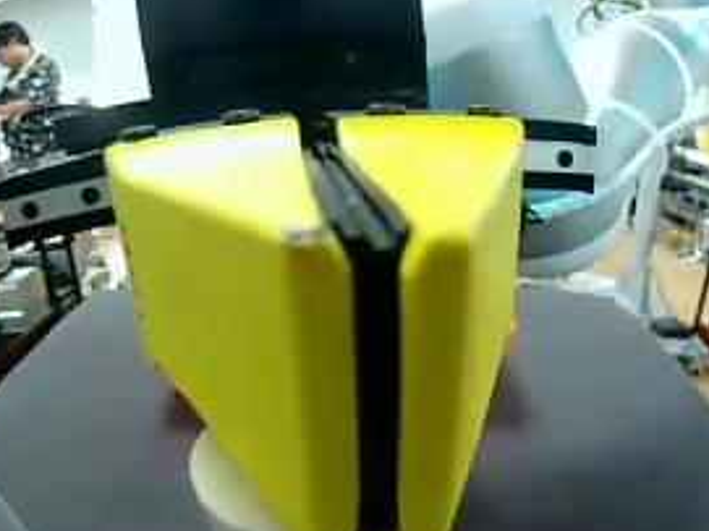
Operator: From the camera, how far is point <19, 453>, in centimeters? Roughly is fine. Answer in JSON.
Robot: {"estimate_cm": 36}
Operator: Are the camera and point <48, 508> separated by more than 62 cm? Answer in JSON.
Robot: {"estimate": false}
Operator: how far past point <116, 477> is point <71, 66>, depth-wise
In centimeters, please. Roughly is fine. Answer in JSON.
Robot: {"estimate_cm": 455}
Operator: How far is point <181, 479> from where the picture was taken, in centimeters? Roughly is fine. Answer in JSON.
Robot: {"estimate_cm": 34}
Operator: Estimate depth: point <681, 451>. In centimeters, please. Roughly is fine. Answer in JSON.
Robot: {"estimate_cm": 38}
